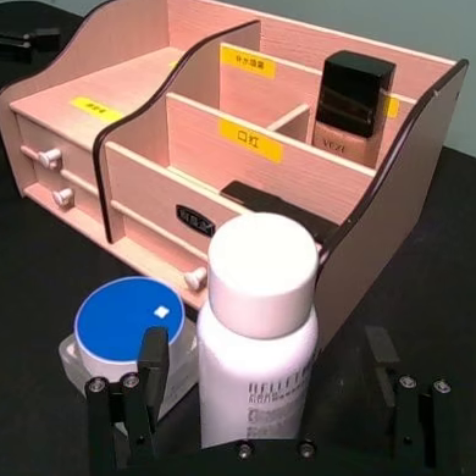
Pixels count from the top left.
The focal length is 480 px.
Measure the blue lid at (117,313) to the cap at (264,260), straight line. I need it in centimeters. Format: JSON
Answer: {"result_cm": 12.1}
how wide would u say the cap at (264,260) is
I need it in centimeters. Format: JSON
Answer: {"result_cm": 3.3}
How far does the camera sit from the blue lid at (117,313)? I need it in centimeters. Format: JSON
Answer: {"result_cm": 24.0}
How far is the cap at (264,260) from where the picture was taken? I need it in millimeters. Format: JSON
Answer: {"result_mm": 150}
